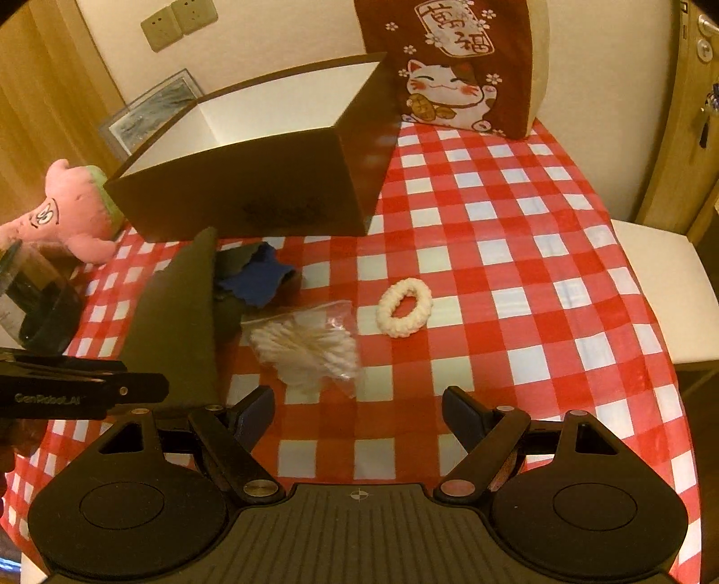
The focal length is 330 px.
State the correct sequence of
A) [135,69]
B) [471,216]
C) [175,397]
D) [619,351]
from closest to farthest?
[619,351] → [175,397] → [471,216] → [135,69]

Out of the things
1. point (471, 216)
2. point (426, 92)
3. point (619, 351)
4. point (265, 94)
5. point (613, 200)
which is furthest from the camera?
point (613, 200)

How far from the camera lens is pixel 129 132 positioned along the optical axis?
46.7 cm

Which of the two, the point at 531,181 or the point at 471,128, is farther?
the point at 471,128

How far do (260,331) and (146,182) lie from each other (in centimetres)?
24.0

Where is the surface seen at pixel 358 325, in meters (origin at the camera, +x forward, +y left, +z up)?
(0.270, 0.000, -0.012)

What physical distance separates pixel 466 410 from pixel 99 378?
179mm

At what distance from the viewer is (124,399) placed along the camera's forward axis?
155 millimetres

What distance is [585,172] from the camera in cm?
68.0

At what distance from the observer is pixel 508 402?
0.673 feet

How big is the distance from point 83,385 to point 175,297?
170 mm

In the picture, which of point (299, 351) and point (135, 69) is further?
point (135, 69)

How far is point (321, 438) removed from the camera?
0.724ft

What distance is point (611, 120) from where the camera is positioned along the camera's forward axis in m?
0.54

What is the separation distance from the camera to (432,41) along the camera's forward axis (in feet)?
1.02

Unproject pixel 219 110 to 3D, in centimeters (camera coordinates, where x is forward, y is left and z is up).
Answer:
(46.8, 23.9, 34.4)

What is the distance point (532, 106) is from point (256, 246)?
37.4cm

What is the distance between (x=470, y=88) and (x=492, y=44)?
0.244 feet

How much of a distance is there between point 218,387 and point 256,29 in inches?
25.62

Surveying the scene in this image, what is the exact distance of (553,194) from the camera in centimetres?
30.1

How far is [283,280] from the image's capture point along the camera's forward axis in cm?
30.9

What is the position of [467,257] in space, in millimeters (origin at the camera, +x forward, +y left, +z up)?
(283, -96, 47)

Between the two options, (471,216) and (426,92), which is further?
(426,92)
